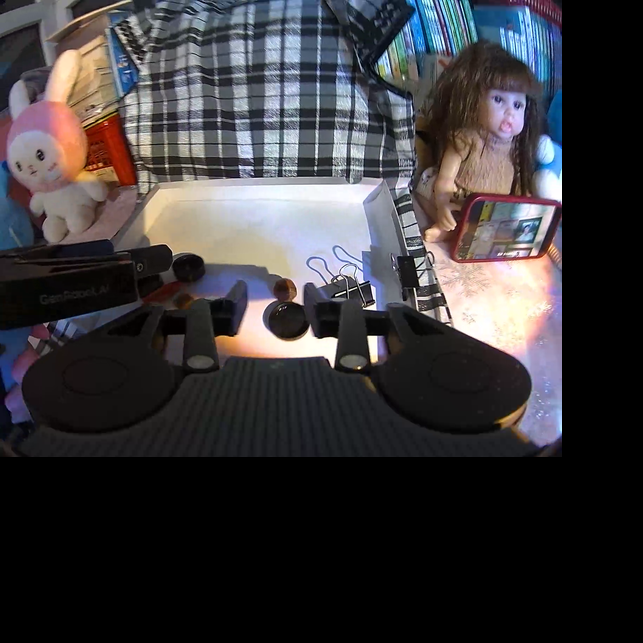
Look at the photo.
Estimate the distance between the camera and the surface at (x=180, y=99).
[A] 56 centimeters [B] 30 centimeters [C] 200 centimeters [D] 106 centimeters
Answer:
B
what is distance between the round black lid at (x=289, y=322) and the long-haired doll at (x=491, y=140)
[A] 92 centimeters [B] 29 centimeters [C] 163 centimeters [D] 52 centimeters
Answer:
B
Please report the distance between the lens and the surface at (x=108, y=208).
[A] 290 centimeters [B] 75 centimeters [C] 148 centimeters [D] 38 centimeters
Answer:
D
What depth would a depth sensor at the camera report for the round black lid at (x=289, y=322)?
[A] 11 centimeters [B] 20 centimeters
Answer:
B
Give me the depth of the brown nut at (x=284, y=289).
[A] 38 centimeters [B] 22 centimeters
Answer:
B
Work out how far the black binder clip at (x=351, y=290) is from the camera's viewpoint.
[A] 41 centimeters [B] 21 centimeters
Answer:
B
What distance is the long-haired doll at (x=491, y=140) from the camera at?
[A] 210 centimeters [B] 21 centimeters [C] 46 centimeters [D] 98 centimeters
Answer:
B
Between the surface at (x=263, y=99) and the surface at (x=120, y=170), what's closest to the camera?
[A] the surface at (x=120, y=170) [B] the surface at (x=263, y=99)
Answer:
B
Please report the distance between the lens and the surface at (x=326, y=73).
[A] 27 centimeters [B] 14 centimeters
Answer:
A
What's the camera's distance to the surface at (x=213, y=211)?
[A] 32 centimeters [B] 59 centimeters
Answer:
A
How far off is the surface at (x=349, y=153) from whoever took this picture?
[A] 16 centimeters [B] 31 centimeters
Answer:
B
